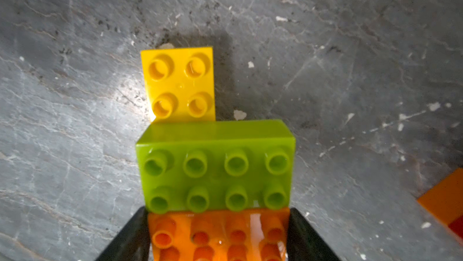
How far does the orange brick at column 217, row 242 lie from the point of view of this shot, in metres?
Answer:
That's 0.090 m.
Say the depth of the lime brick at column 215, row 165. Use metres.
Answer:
The depth is 0.082 m.
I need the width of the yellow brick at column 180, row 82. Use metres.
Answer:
About 0.031 m across.
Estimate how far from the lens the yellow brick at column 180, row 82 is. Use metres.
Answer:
About 0.089 m from the camera.
